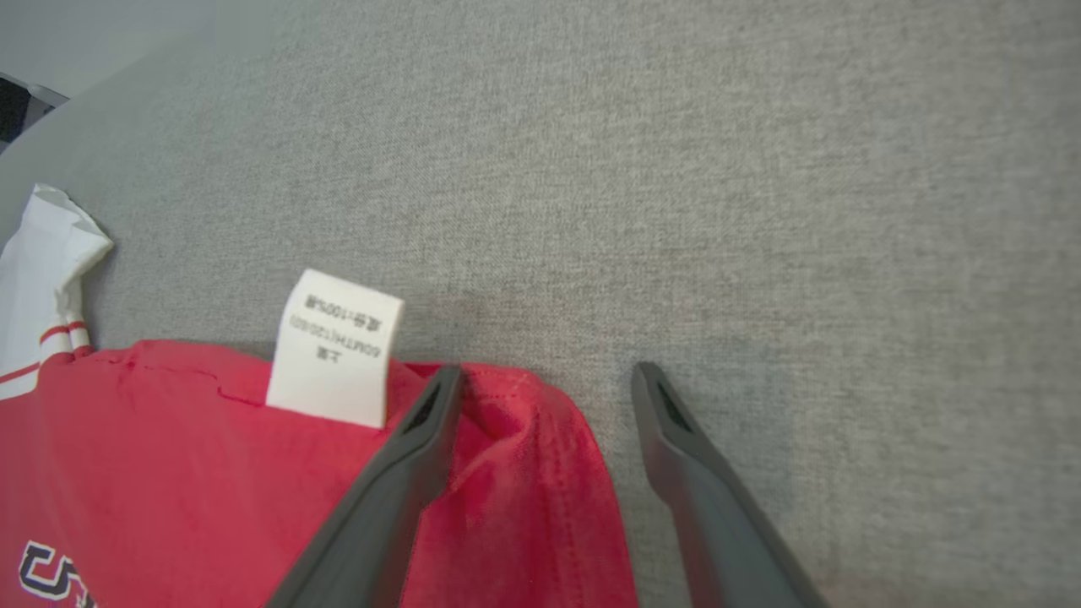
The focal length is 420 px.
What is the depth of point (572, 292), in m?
0.10
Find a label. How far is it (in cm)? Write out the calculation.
Position in the image: (335, 346)
Opposite edges: (277, 335), (389, 357)
Span in pixels = √((389 - 277)² + (357 - 335)²) = 114 px
Physical span ≈ 2.4 cm
Distance from the camera = focal length × physical span / span in pixels = 420 × 2.4 / 114 = 8.8 cm
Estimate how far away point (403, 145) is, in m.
0.14
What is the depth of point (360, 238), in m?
0.13
